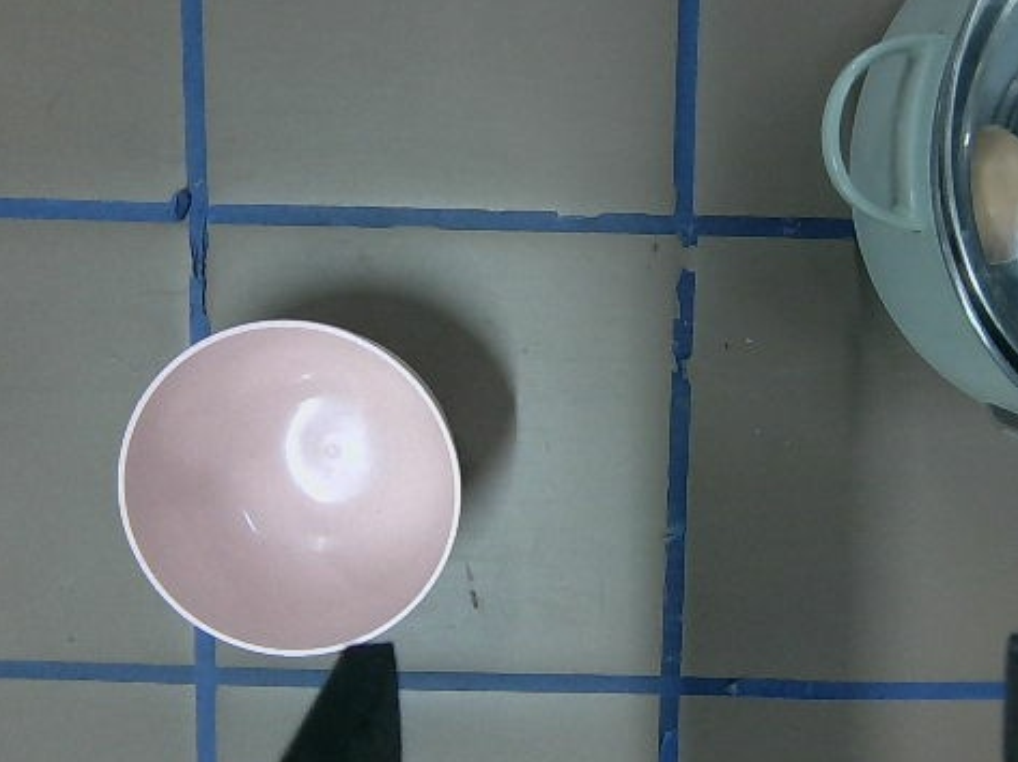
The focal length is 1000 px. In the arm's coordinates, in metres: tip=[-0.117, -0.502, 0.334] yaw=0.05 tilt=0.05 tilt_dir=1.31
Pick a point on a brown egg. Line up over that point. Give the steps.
Brown egg: pixel (1006, 179)
Spot straight below the gripper: (637, 380)
Error right in the image ≈ 0.152 m
Error up in the image ≈ 0.091 m
Image right, in the arm's axes = (cos(yaw), sin(yaw)) = (cos(0.05), sin(0.05)) = (0.999, 0.050)
Image up, in the arm's axes = (-sin(yaw), cos(yaw)) = (-0.050, 0.999)
Move = error right · image right + error up · image up = 0.152 · (0.999, 0.050) + 0.091 · (-0.050, 0.999) = (0.147, 0.099) m
Goal = tip + move = (-0.117, -0.502) + (0.147, 0.099) = (0.030, -0.403) m
Distance to move = √(0.147² + 0.099²) = 0.177 m
Lined up before the move (within 0.02 m)? 0.177 ≥ 0.02, so no
